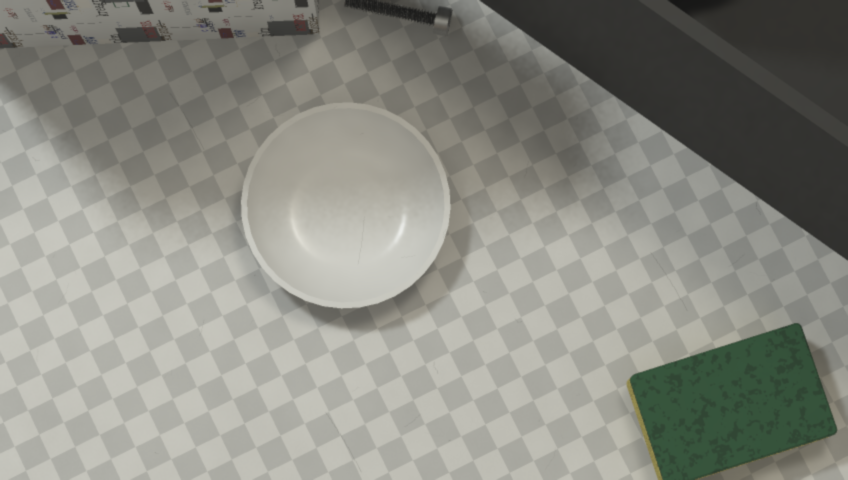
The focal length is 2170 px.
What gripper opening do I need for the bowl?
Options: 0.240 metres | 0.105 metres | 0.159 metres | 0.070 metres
0.105 metres
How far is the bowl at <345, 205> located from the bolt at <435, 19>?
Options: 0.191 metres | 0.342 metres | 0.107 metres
0.107 metres
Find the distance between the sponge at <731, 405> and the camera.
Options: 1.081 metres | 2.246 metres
1.081 metres
